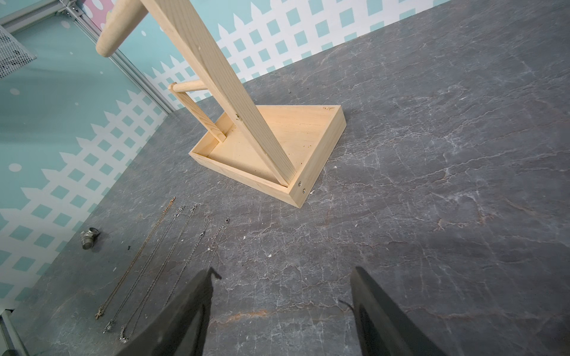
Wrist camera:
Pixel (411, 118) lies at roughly 271 mm from the camera.
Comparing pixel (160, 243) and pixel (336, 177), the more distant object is pixel (160, 243).
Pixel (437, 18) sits 368 mm from the camera.
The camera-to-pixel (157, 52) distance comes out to 694 mm.
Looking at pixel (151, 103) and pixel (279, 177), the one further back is pixel (151, 103).
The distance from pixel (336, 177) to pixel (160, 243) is 335 mm.
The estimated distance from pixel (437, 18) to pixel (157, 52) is 801 mm.
